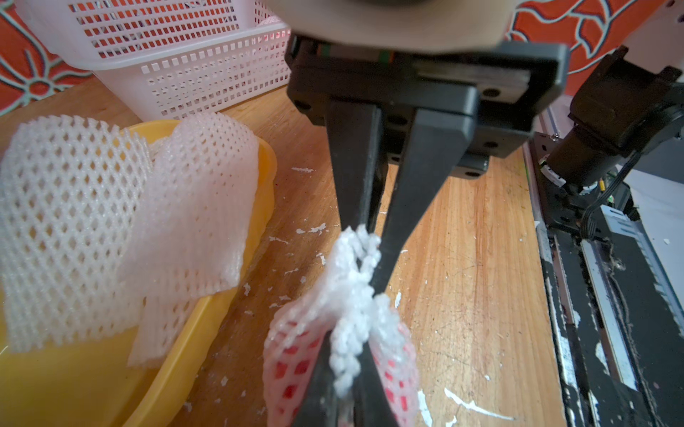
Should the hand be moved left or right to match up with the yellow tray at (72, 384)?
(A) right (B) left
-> B
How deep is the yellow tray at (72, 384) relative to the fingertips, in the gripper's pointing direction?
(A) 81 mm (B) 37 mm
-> B
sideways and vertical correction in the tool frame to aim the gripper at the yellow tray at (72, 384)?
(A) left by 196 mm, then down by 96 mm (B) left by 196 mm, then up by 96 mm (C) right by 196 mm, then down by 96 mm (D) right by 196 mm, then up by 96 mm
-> A
